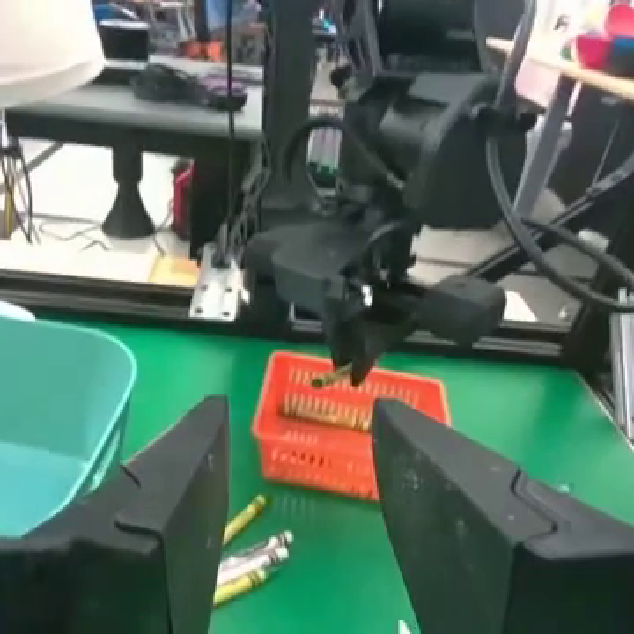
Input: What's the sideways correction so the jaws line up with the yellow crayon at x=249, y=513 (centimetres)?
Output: left: 1.3 cm
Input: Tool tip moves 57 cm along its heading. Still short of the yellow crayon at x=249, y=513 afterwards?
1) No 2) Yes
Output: 1
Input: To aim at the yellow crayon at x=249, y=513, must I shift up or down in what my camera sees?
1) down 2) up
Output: 1
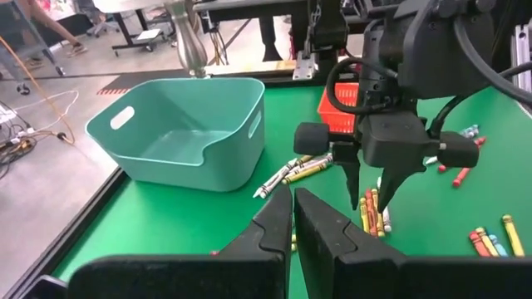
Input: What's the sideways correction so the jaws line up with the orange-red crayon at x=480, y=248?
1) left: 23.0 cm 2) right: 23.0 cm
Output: 2
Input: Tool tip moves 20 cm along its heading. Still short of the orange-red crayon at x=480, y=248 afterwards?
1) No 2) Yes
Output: 1
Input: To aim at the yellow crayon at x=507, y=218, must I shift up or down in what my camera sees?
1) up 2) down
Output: 2
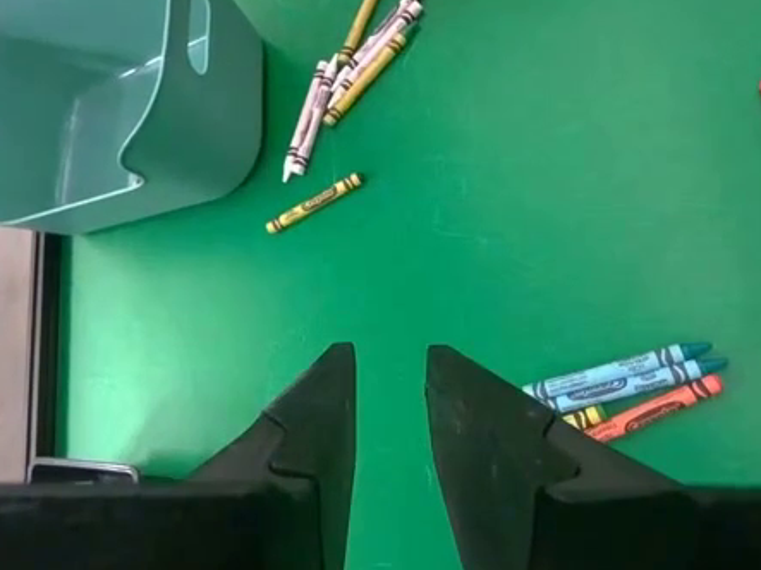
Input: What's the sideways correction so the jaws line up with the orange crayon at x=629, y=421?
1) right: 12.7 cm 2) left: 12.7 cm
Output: 1
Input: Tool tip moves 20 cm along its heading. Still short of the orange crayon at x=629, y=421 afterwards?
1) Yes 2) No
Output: 2
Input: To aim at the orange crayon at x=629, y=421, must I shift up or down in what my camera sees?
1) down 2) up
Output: 1
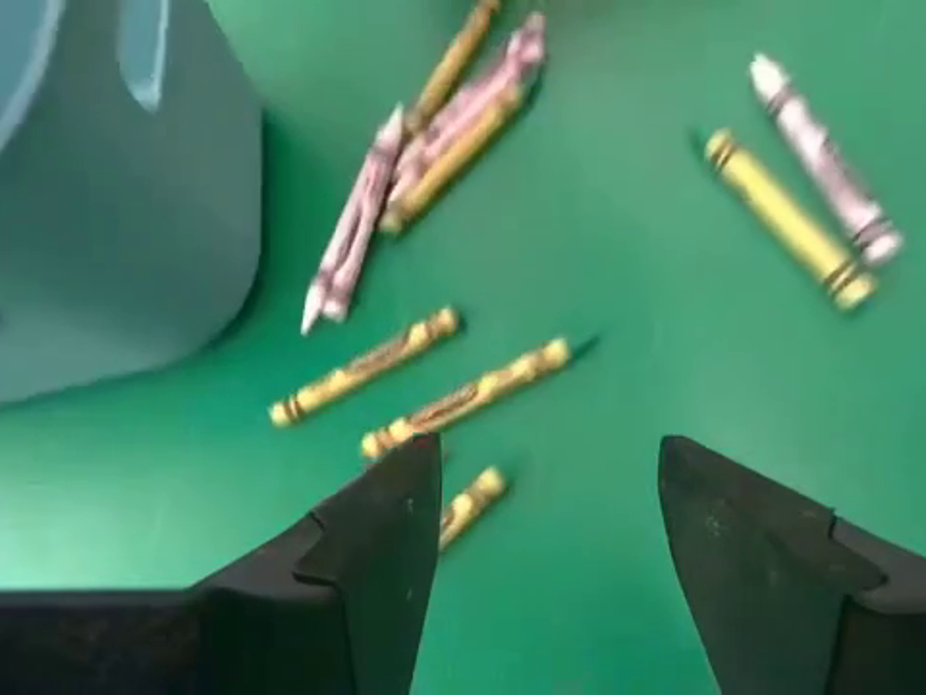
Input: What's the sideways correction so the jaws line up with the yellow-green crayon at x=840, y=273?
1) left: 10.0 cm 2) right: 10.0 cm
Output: 2
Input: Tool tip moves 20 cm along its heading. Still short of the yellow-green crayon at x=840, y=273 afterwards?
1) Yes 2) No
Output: 2
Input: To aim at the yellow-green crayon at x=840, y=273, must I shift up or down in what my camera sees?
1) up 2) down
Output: 1
